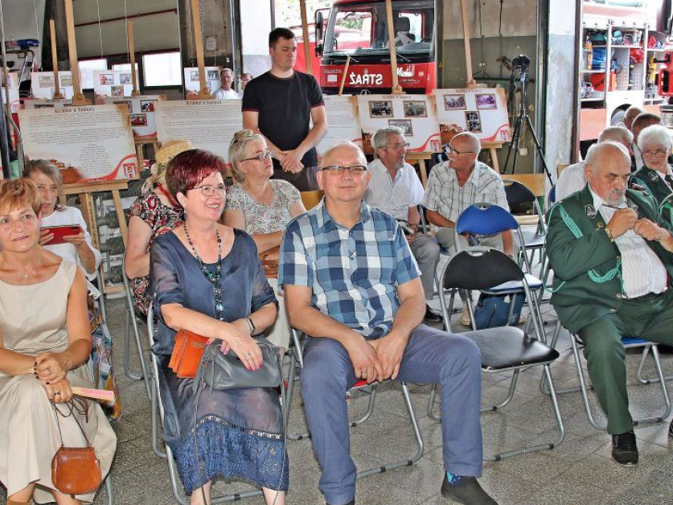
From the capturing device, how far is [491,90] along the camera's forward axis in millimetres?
7585

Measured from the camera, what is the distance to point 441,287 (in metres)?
3.48

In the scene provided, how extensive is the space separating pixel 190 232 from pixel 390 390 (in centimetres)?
161

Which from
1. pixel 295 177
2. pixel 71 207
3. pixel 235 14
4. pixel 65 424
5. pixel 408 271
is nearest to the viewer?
pixel 65 424

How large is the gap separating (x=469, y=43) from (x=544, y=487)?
6.49m

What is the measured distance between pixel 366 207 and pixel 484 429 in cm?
115

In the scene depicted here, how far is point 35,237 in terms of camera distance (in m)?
2.75

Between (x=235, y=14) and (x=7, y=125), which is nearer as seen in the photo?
(x=7, y=125)

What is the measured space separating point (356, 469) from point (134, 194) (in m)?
3.67

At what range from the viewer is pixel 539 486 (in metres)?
2.94

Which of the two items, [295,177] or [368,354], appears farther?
[295,177]

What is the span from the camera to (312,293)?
3.02m

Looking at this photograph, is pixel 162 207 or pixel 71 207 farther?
pixel 71 207

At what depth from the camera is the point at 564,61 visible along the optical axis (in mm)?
8507

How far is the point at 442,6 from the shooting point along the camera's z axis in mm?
9092

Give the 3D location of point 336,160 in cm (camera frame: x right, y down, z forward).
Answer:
(0, -34, 296)

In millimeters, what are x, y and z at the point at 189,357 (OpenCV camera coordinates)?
(-471, 336, 2567)

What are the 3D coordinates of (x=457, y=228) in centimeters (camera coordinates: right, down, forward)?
(62, -12, 416)

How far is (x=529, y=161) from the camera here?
8707 millimetres

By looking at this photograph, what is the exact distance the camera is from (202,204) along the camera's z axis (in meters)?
2.68

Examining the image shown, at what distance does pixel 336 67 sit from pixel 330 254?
28.4 ft

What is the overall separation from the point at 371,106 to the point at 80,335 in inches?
183

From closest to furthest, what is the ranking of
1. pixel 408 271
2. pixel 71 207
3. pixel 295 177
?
1. pixel 408 271
2. pixel 71 207
3. pixel 295 177
